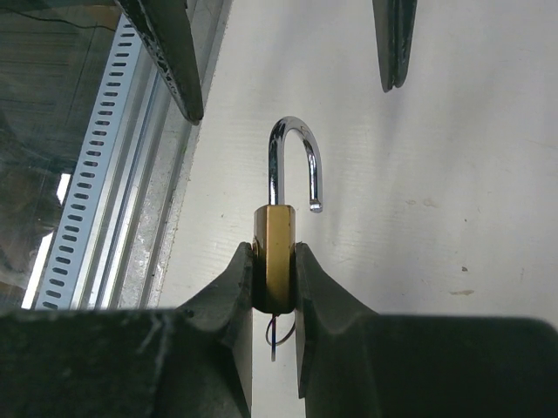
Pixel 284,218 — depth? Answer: It's roughly 12.5 centimetres from the lens.
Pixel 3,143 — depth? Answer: It's roughly 37.6 centimetres from the lens.
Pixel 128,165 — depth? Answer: It's roughly 32.5 centimetres from the lens.
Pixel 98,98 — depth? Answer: It's roughly 35.2 centimetres from the lens.
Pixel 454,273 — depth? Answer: It's roughly 24.1 centimetres from the lens.
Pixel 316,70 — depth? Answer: It's roughly 29.4 centimetres from the lens.
